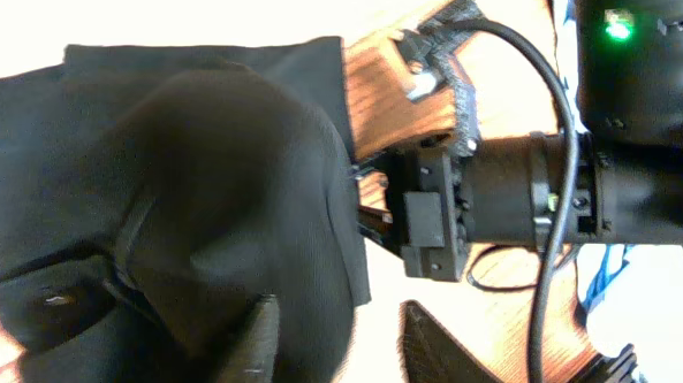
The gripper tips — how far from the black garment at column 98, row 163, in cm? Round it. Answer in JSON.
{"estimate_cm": 18}
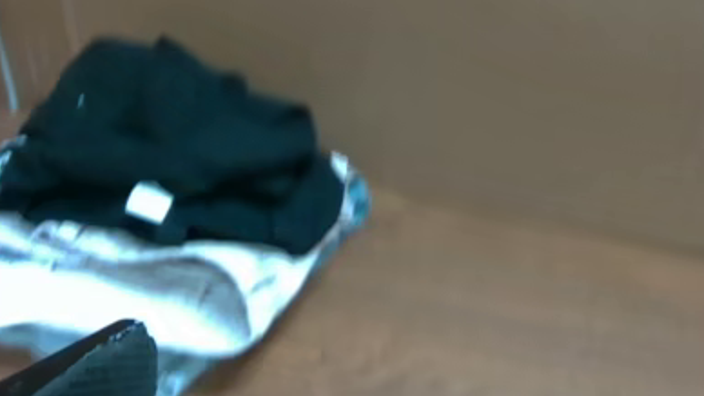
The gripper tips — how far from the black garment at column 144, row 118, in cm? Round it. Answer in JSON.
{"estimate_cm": 42}
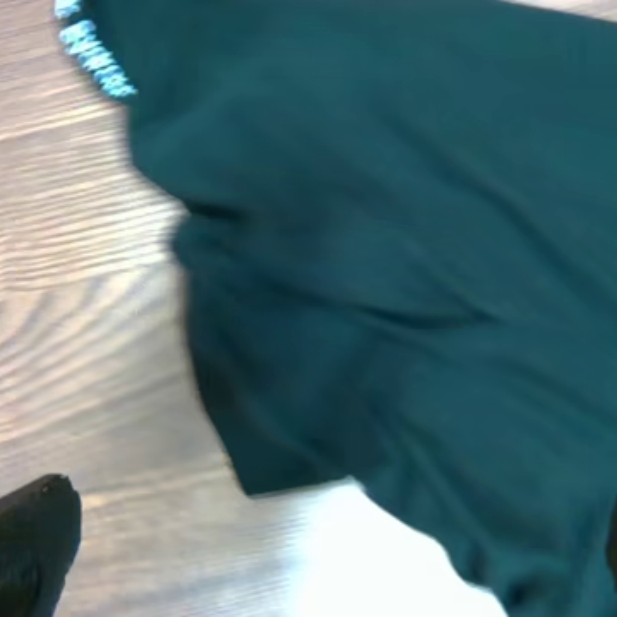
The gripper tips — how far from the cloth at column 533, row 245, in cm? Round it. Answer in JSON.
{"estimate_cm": 28}
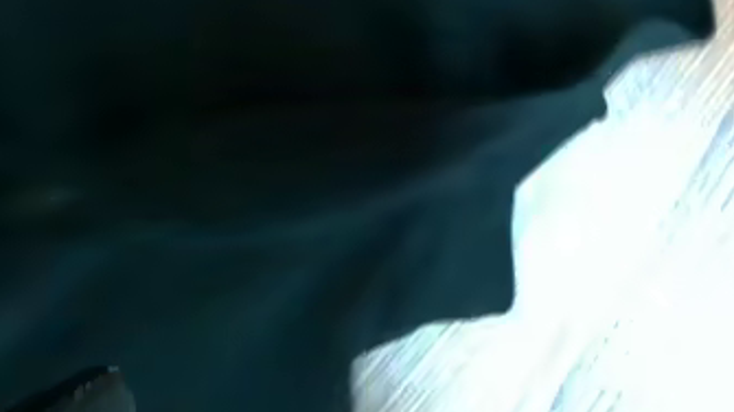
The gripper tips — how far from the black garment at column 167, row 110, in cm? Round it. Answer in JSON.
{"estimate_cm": 12}
